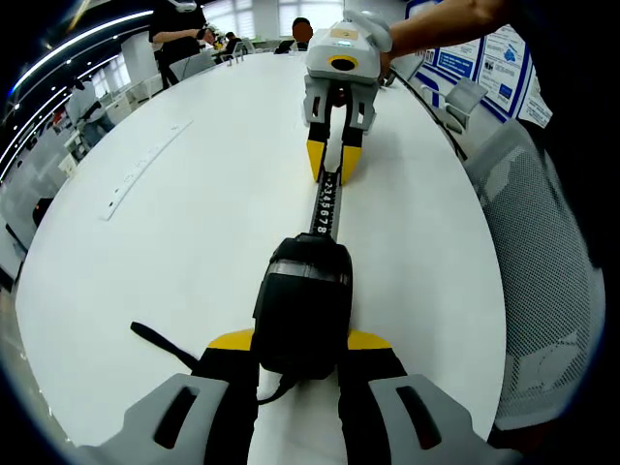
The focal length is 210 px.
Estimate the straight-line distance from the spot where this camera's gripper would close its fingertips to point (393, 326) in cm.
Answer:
9.3

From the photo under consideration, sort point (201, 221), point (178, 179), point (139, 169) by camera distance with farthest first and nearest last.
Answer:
1. point (139, 169)
2. point (178, 179)
3. point (201, 221)

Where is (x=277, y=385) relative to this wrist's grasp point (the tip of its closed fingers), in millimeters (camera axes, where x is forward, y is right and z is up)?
(14, -26, -60)

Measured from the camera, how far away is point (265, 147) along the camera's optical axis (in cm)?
29.7

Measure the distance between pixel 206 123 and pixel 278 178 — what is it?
0.280 m

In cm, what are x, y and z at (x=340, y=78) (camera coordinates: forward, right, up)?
(18.1, 4.0, 17.9)

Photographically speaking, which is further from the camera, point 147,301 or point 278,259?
point 147,301

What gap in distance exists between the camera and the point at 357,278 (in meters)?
0.187

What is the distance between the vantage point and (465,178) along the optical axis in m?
0.272

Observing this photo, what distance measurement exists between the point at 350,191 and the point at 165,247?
0.776ft

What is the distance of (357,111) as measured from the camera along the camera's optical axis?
0.203 metres

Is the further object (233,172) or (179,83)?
(179,83)

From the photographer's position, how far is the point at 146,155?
0.321m

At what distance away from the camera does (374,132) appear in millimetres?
333

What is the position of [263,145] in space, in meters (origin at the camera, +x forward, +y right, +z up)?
(0.301, -0.068, 0.143)

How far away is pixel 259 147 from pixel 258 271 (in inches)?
8.14

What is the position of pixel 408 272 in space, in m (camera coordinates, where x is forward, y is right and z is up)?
(0.189, 0.106, -0.038)

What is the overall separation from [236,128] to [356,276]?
0.344m

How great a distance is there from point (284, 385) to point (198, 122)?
0.515 m

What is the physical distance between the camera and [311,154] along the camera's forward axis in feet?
0.741

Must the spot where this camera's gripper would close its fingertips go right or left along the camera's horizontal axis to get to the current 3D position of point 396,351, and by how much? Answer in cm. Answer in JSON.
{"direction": "right", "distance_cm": 7.8}

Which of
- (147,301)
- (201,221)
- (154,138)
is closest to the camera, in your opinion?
(147,301)

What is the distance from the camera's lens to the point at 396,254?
20.0 centimetres

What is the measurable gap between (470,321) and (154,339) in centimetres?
32.9

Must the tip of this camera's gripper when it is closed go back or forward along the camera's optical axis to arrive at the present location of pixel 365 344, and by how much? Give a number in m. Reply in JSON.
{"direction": "back", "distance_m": 0.030}

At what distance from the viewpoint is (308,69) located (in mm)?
168

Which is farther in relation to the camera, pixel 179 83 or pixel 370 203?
pixel 179 83
